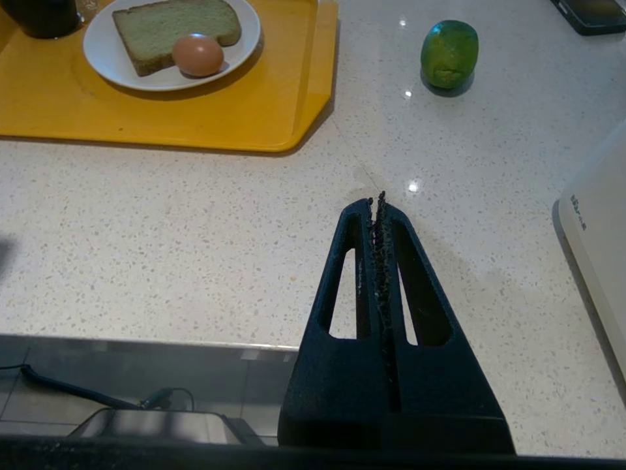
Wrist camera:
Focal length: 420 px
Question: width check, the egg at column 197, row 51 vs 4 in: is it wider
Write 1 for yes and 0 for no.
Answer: 0

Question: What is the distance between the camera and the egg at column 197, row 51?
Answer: approx. 17.4 in

